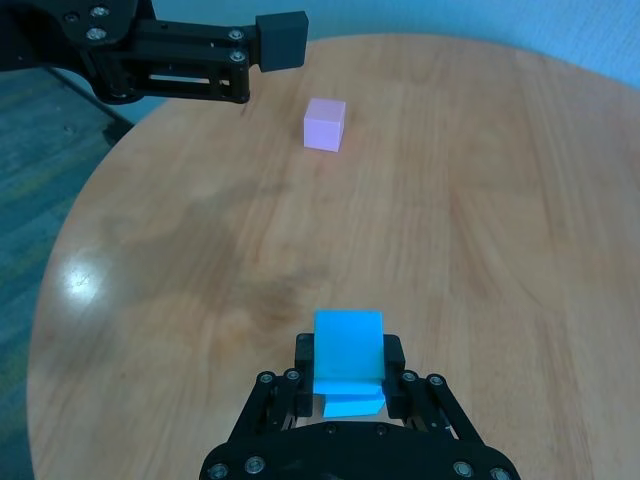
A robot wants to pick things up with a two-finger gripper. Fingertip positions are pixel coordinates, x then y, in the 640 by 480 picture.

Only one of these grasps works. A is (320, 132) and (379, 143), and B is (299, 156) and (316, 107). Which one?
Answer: B

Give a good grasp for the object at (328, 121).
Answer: [[294, 128], [354, 138]]

